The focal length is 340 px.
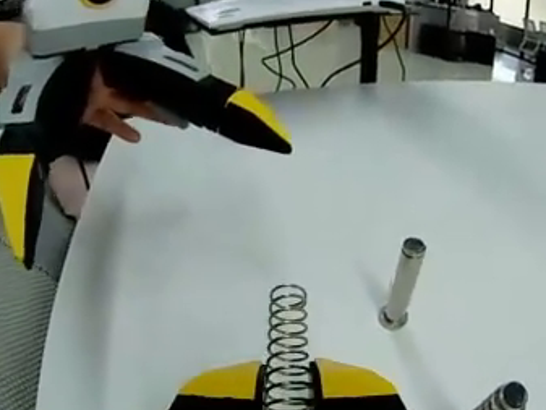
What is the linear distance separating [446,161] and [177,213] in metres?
0.269

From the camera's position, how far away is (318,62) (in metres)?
3.559

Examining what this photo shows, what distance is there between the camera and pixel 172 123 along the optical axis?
235 mm

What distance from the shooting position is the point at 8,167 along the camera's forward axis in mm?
112

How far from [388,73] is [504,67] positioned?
223.8cm

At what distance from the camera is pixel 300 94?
1.684ft

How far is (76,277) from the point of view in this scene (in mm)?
223

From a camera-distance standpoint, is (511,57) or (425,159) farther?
(511,57)

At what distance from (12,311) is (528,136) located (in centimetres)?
59.4

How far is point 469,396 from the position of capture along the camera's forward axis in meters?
0.134

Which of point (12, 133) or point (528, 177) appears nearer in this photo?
point (12, 133)

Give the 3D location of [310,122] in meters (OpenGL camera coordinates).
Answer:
(0.046, 0.103, -0.418)

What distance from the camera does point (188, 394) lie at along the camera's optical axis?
0.268 feet

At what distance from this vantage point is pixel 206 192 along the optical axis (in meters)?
0.303

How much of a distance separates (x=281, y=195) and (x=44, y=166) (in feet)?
0.636

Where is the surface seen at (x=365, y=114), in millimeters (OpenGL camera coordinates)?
(122, 121, -436)

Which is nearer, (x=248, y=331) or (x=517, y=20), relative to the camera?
(x=248, y=331)
